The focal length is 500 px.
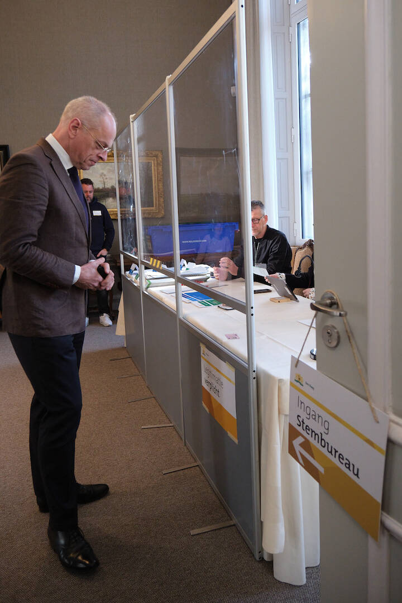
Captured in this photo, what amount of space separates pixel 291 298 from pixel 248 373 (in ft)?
4.18

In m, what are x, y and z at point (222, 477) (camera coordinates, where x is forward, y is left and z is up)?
(2.26, -0.10, -0.79)

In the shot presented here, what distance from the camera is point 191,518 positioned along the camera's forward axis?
2.19m

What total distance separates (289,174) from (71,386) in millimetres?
4878

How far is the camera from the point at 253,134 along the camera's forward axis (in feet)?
19.8

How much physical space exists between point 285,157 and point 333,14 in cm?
524

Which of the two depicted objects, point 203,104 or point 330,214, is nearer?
point 330,214

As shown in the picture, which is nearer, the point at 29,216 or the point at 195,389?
the point at 29,216

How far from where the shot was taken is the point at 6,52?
664 centimetres

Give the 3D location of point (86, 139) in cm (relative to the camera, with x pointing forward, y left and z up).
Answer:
(184, 42, 60)

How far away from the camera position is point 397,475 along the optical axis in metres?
0.94

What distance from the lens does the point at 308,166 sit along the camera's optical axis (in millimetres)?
5941

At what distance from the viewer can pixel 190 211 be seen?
96.2 inches

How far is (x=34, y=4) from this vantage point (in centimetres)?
671

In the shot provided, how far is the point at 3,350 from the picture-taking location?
17.7 feet

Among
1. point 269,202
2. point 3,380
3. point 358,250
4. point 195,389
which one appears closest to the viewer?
point 358,250

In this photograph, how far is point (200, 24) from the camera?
7.39m

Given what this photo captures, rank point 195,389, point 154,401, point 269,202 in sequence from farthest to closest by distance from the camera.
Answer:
1. point 269,202
2. point 154,401
3. point 195,389

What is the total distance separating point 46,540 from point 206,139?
5.96ft

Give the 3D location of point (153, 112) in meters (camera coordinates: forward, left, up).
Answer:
(3.00, 0.28, 1.14)

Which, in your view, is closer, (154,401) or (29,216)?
(29,216)

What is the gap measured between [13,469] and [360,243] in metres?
2.39

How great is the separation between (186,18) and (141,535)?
23.9 feet
